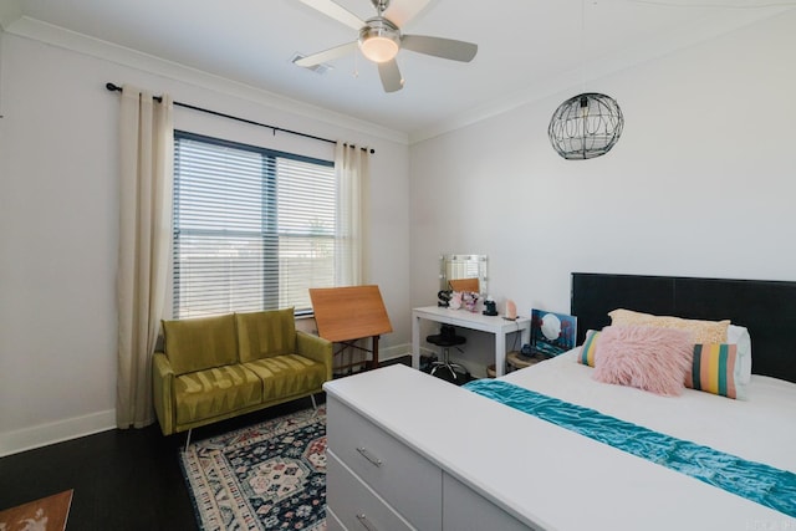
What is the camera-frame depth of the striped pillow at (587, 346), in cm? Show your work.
Edge pixels: (592, 329), (585, 365)
Real span parallel to the image plane ≈ 23.7 cm
Apparent span = √((592 − 585)² + (365 − 329)²) = 37 px
Focal length ≈ 340 px
Distance from the camera = focal length × real span ÷ apparent span = 340 × 23.7 ÷ 37 = 217.8 cm
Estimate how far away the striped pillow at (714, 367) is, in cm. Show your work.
Edge pixels: (726, 343), (726, 397)
Real span parallel to the image plane ≈ 27.5 cm
Apparent span = 397 − 343 = 54 px
Distance from the camera = focal length × real span ÷ apparent span = 340 × 27.5 ÷ 54 = 173.1 cm
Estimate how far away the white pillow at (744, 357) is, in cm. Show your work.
Edge pixels: (741, 326), (742, 383)
Real span parallel to the image plane ≈ 31.3 cm
Apparent span = √((742 − 741)² + (383 − 326)²) = 57 px
Distance from the camera = focal length × real span ÷ apparent span = 340 × 31.3 ÷ 57 = 186.7 cm
